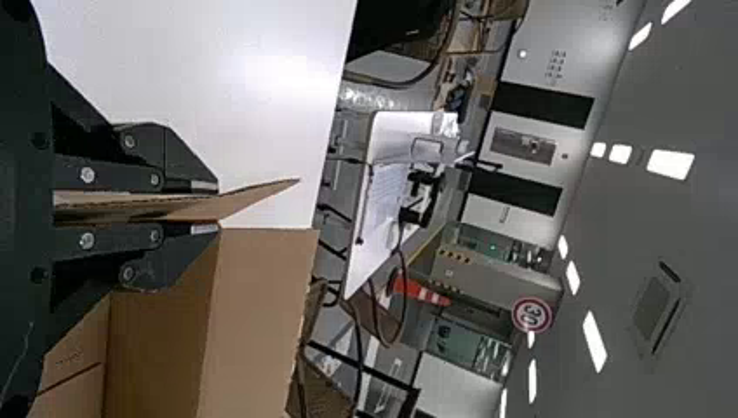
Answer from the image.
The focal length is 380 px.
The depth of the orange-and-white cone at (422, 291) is 4.89 m.
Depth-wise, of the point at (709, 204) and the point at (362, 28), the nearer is the point at (362, 28).
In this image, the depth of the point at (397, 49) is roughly 1.29 m.
